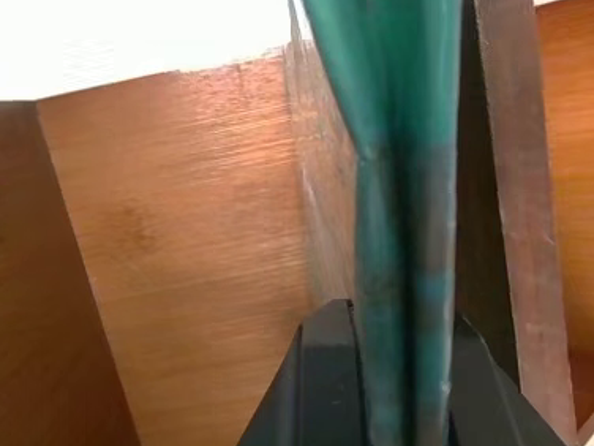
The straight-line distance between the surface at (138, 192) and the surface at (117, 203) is 0.9 cm.
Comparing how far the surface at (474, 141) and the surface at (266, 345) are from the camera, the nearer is the surface at (474, 141).
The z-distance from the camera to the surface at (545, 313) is 10.8 cm.
